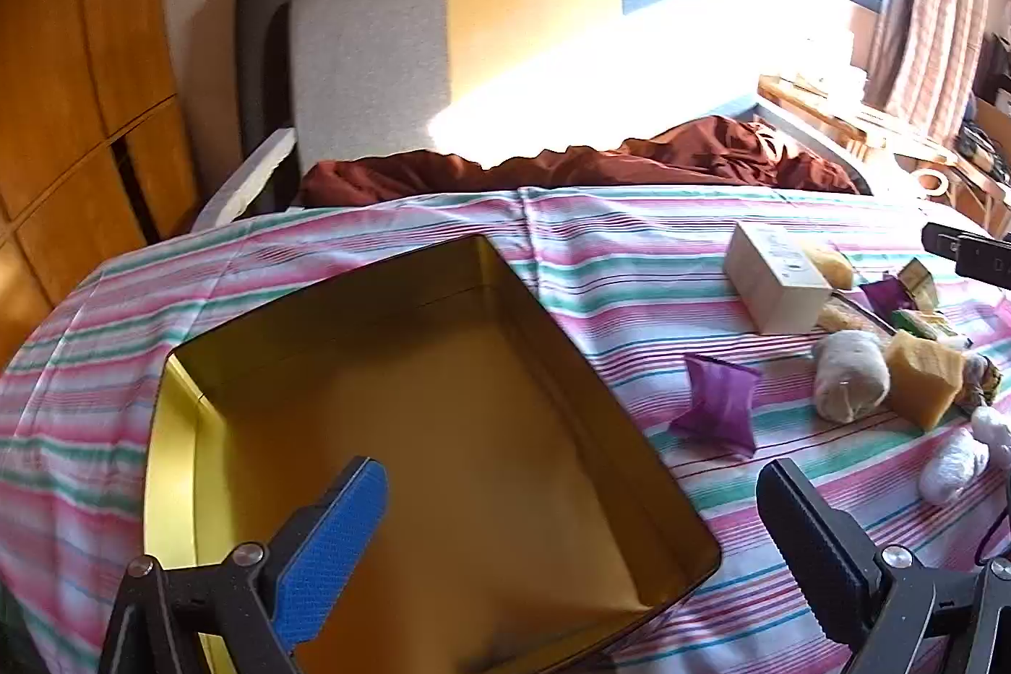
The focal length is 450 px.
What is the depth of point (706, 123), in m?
0.666
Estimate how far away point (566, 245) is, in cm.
41.9
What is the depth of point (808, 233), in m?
0.468
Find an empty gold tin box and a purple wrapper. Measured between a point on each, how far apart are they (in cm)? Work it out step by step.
Empty gold tin box: at (430, 438), depth ≈ 25.7 cm
Purple wrapper: at (719, 402), depth ≈ 25.4 cm
Offset in the image plane ≈ 17.7 cm
Depth offset = 25.7 - 25.4 = 0.3 cm
Straight-line distance = √(offset in the image plane² + depth offset²) = √(17.7² + 0.3²) = 17.7 cm
